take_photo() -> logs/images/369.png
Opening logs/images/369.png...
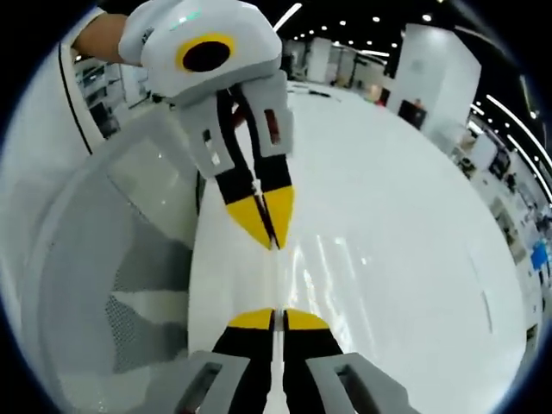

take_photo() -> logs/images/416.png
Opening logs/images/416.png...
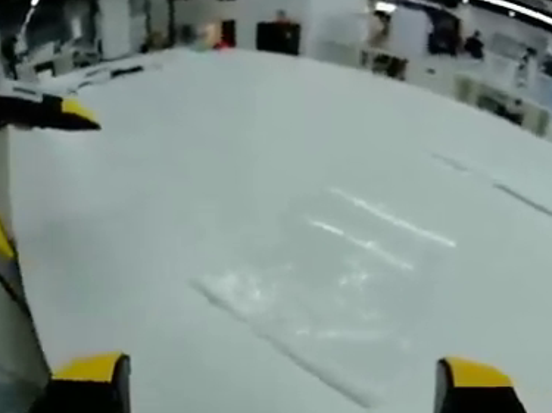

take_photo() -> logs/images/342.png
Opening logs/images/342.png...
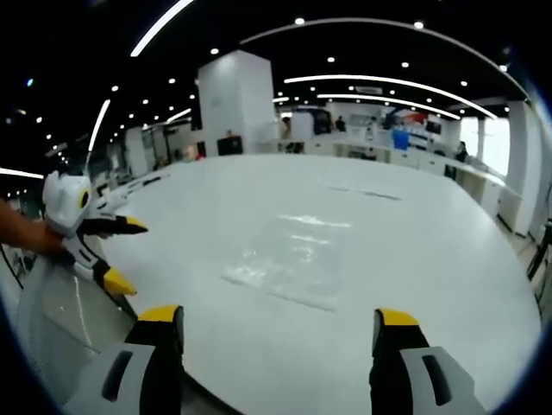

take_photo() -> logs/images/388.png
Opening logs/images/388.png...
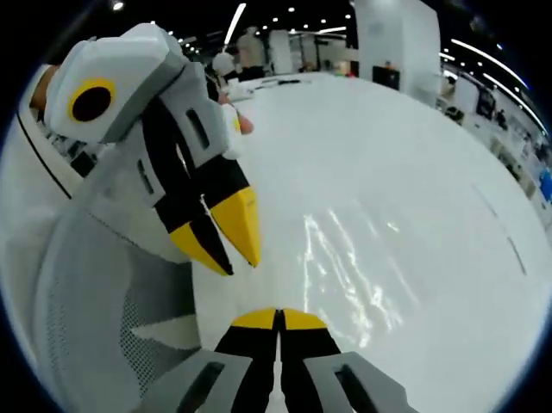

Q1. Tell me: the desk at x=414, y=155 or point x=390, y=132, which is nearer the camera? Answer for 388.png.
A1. The desk at x=414, y=155 is closest.

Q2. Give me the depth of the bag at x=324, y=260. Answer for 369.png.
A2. 23.0 cm from the camera.

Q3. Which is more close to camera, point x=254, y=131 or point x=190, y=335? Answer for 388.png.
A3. Point x=190, y=335 is in front.

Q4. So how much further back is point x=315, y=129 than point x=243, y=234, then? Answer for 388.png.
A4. Point x=315, y=129 is 29.0 cm farther back.

